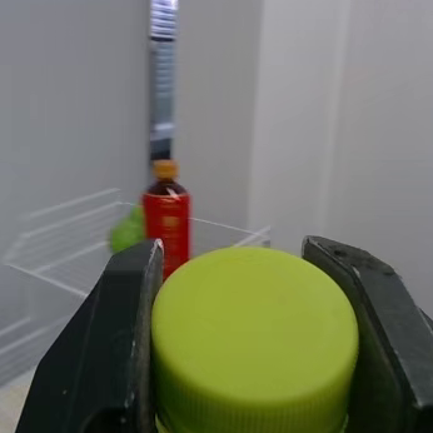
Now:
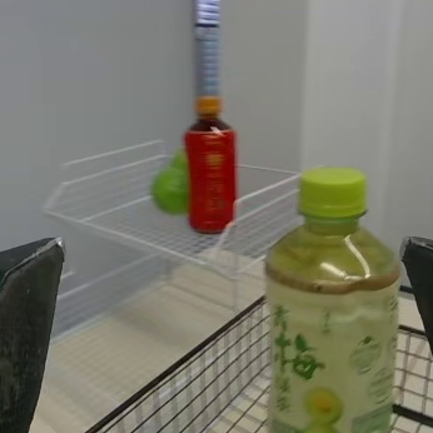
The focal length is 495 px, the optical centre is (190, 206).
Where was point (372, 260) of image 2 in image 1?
hidden
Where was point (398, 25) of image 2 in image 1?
[344, 53]
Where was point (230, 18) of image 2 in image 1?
[184, 34]
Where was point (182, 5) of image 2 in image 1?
[135, 19]
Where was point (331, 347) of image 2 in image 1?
out of view
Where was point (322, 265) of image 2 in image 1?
hidden
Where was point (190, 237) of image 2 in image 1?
hidden
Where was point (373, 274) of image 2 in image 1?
hidden
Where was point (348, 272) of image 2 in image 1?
hidden
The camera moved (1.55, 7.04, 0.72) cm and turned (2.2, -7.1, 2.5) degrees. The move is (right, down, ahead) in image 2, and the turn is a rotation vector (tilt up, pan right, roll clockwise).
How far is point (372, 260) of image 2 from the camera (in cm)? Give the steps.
Match in image 1: hidden, so can't triangulate
Depth ≈ 22.9 cm
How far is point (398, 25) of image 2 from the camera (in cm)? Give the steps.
Match in image 1: (344, 53)
Lens distortion: small
Without the rotation = (344, 53) rotated by (-2.2, 7.1, -2.5) degrees = (405, 59)
Disparity in y = 59 − 25 = 34 px
Pixels from centre = 59 − 206 = -147 px
Depth = (focal length × move down − pixels from centre × move ahead) ÷ disparity = (495 × 7.04 − (-147) × 0.72) ÷ 34 = (3484.8 − (-105.84)) ÷ 34 = 3590.64 ÷ 34 = 105.6 cm
